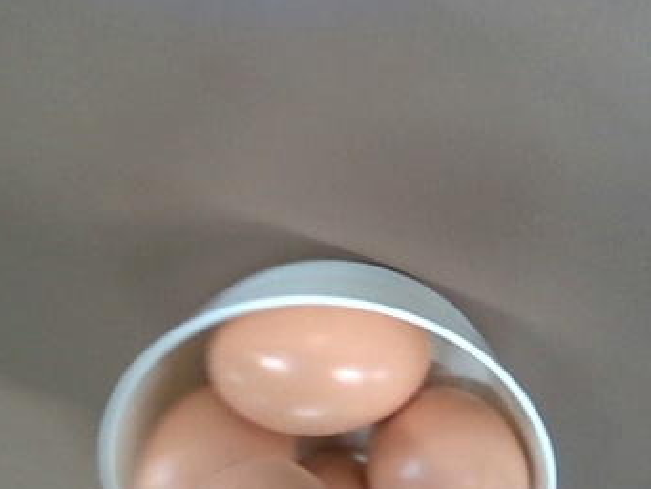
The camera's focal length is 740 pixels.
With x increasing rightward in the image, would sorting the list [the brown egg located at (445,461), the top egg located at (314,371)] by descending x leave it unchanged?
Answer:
yes
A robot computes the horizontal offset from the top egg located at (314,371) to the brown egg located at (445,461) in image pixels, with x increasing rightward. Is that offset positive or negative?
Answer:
positive
